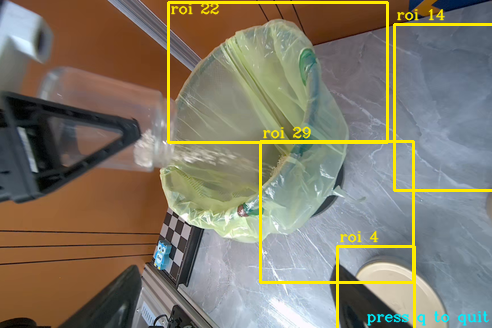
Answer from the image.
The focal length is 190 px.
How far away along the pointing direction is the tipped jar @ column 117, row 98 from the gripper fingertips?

12.6 cm

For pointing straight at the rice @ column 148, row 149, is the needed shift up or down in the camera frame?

Up

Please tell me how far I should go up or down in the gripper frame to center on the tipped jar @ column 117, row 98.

6.1 cm up

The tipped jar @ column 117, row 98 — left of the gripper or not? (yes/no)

Yes

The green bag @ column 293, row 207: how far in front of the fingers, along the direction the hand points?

8.3 cm

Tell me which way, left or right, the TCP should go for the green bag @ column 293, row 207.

Right

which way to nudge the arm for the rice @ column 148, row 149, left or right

Left

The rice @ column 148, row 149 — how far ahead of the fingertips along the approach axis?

11.9 cm

